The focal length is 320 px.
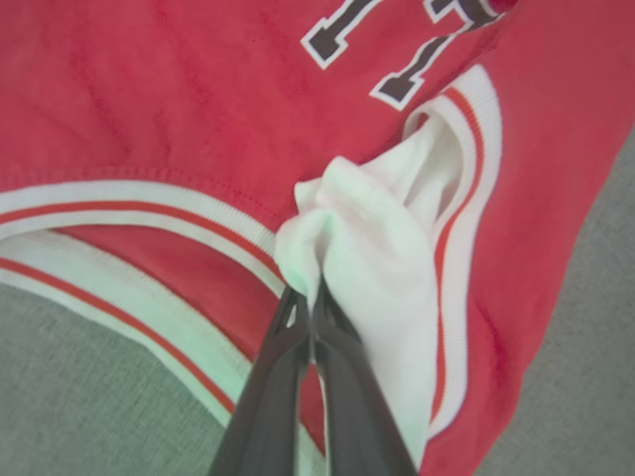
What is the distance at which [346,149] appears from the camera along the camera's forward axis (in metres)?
0.12

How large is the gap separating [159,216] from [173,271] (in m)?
0.02

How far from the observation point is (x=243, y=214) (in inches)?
4.64

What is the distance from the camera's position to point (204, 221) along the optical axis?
118mm

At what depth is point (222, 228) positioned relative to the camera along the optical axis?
4.64 inches

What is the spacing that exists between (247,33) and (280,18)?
1.4cm

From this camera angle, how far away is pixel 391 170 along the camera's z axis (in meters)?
0.11

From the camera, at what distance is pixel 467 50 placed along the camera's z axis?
121mm

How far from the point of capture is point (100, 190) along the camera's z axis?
0.11 meters

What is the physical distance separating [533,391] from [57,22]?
23.6 centimetres

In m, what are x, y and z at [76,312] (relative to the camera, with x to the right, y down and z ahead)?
(-0.091, 0.028, 0.119)

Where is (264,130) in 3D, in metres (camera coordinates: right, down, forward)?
(-0.019, -0.040, 0.122)

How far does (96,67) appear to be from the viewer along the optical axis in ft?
0.39

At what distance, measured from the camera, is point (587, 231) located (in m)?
0.13

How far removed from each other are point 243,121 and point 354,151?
0.139 ft

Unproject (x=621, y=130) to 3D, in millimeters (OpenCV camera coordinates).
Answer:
(124, -44, 128)

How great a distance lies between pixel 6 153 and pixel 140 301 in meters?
0.07

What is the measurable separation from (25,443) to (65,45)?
15.3 cm
